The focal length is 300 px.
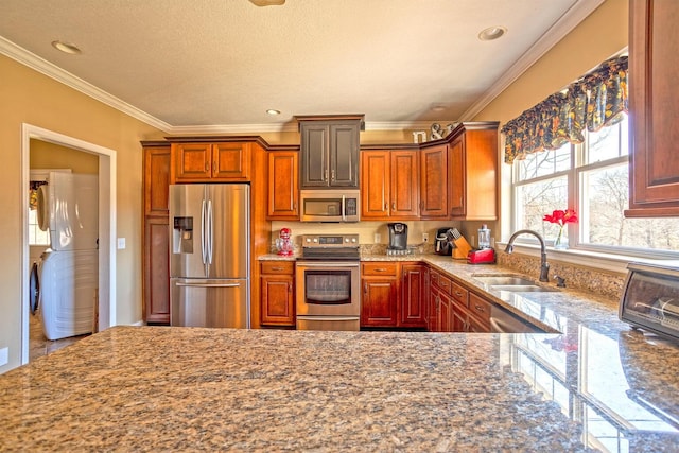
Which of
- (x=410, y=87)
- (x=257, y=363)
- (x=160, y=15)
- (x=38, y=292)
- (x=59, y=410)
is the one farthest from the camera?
(x=38, y=292)

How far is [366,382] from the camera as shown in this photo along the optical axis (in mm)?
704

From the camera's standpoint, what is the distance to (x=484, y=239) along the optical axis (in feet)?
9.88

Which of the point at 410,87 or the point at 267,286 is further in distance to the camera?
the point at 267,286

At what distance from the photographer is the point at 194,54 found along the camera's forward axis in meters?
2.31

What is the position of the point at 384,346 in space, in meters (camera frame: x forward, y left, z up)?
(0.93, -0.14, -0.38)

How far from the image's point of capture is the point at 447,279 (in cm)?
262

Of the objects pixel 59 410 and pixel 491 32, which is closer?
pixel 59 410

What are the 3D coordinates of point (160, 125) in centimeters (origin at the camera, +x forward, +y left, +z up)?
(384, 232, 131)

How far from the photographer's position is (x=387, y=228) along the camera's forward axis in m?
3.91

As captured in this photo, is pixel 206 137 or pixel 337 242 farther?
pixel 337 242

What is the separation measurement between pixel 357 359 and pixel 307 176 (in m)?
2.93

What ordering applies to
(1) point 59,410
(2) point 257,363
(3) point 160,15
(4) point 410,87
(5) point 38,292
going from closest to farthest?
1. (1) point 59,410
2. (2) point 257,363
3. (3) point 160,15
4. (4) point 410,87
5. (5) point 38,292

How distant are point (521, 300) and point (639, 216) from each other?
0.72 m

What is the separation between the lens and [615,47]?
5.26ft

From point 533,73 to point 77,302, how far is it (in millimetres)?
5003

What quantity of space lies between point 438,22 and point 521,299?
1.80 m

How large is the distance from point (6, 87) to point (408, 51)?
3.05 m

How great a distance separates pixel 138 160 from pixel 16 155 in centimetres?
127

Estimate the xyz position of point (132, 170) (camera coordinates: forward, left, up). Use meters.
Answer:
(3.43, 2.40, 0.65)

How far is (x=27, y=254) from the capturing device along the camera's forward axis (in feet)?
7.68

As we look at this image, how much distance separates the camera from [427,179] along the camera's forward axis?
353cm

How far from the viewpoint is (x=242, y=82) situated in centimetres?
276
